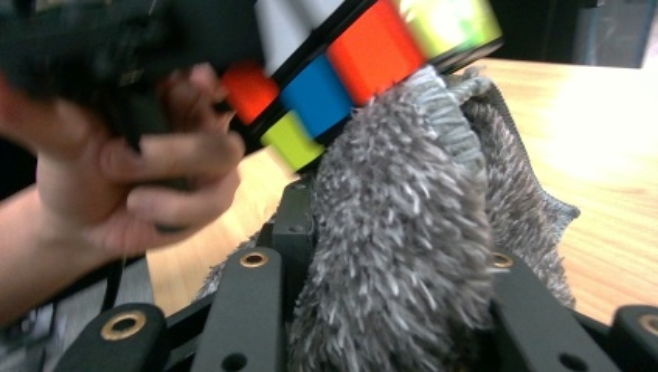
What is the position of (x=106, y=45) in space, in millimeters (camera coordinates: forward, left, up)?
(86, 57, 36)

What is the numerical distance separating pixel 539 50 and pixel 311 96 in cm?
148.8

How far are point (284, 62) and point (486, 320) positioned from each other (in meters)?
0.068

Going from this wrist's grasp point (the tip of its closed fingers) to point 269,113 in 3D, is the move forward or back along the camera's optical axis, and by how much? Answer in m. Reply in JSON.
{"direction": "back", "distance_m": 0.022}

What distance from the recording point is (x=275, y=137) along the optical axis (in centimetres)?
9.2

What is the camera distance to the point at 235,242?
32.5 cm

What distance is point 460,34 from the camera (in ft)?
0.249

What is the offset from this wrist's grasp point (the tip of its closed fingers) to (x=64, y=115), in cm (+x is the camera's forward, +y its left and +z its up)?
(1.1, 10.6, 3.2)

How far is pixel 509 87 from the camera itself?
464 millimetres

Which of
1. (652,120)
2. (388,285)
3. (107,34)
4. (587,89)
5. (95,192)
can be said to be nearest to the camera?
(388,285)

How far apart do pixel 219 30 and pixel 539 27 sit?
57.92 inches

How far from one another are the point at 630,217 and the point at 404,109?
26.5 centimetres

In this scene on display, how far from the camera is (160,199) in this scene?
15.8 cm

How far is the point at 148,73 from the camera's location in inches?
3.47

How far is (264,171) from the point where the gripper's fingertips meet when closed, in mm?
338

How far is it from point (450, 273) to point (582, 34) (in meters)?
1.570

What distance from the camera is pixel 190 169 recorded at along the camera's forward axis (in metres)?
0.158

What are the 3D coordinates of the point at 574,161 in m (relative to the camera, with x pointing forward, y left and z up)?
(0.301, -0.222, 0.021)

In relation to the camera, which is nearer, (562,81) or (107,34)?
(107,34)

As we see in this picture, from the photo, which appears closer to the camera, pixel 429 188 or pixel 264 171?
pixel 429 188

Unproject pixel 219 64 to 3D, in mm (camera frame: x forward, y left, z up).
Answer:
(79, 25, 29)

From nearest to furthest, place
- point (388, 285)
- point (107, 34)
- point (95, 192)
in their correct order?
point (388, 285) → point (107, 34) → point (95, 192)

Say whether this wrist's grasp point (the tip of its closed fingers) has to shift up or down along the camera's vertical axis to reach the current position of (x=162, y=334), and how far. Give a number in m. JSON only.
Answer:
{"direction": "down", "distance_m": 0.020}

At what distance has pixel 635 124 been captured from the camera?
324 mm

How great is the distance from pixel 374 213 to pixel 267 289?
2.6cm

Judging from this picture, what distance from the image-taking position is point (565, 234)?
23.7cm
